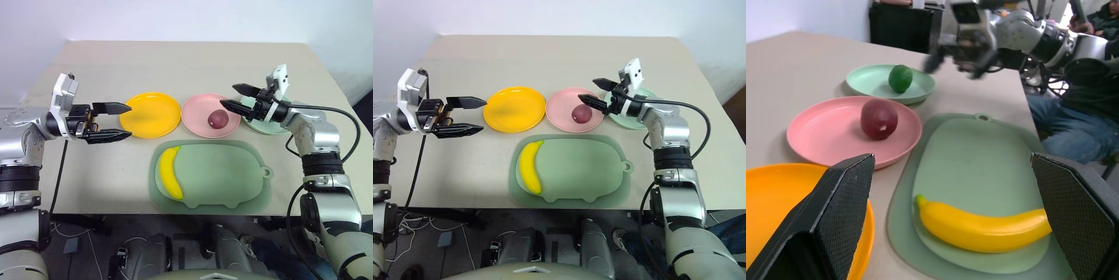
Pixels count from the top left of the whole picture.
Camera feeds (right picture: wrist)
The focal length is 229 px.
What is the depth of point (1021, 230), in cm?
22.9
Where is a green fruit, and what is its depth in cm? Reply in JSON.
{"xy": [901, 78], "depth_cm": 49.0}
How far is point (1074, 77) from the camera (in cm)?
40.4
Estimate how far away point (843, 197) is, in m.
0.070
